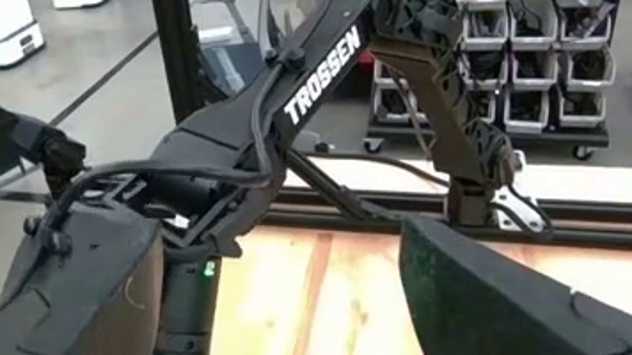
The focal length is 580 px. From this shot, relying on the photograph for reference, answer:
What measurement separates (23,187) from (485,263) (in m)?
2.732

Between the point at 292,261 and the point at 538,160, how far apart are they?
1.831 m

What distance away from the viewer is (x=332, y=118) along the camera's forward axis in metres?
2.806

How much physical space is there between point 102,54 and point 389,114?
91.59 inches

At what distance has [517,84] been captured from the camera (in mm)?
2293

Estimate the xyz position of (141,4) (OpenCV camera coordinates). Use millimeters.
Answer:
(-1546, -1531, 4859)

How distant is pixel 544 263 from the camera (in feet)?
2.448

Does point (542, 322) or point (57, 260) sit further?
point (57, 260)

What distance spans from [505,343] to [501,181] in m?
0.704

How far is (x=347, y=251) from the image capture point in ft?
2.548

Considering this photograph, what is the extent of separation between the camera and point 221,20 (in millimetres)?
2367

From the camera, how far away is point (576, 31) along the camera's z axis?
2.219m

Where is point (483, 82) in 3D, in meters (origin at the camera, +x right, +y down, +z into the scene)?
(0.633, -0.370, 2.331)

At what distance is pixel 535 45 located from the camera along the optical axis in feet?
7.294

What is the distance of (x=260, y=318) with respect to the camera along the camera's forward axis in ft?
2.234

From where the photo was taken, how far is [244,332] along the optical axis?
66.3 cm

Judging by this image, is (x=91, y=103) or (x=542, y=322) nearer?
(x=542, y=322)

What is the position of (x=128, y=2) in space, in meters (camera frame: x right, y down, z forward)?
(-1.673, -1.563, 4.893)

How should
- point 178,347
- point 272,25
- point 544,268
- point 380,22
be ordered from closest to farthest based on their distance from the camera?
1. point 178,347
2. point 380,22
3. point 544,268
4. point 272,25

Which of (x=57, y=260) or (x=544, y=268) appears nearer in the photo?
(x=57, y=260)

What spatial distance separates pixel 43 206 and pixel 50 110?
40.17 inches

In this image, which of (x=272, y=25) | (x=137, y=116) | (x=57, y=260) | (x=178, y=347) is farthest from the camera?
(x=137, y=116)

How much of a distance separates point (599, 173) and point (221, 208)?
71.3cm
